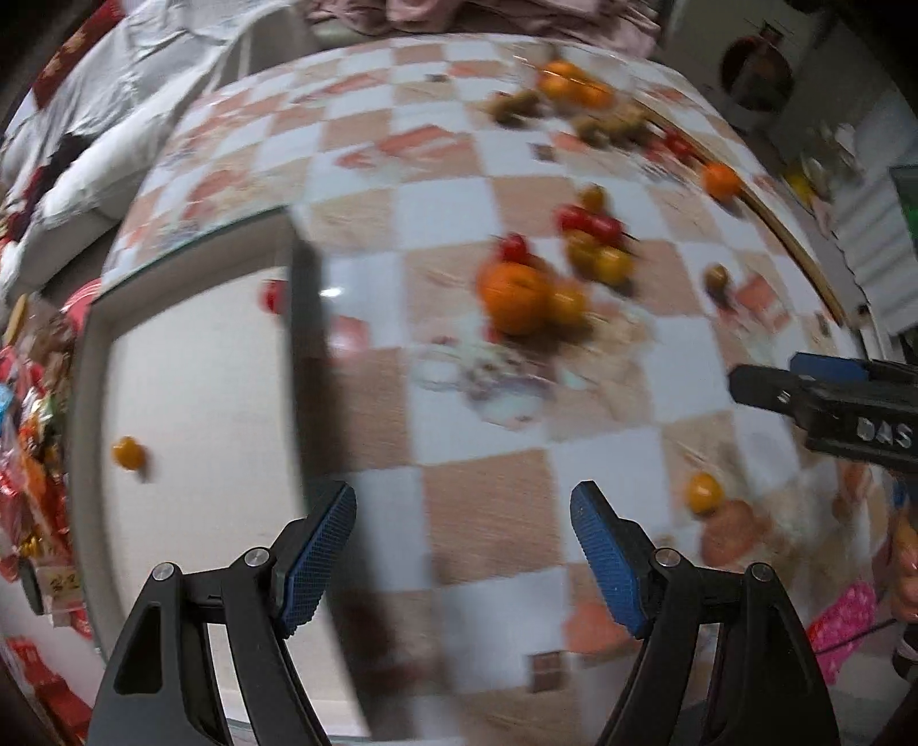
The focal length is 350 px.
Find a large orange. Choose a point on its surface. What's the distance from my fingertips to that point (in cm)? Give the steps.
Where the fingertips would meet: at (461, 484), depth ~ 13.1 cm
Large orange: at (514, 291), depth ~ 16.3 cm
Forward = object depth - fingertip depth = 16.3 - 13.1 = 3.2 cm
Right of the fingertips ~ 2.5 cm
Down from the fingertips ~ -8.3 cm
Total distance = sqrt(forward**2 + right**2 + down**2) = sqrt(3.2**2 + 2.5**2 + (-8.3)**2) = 9.2 cm
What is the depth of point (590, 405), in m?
0.179
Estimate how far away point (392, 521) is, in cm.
16.3
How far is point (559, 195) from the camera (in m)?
0.219
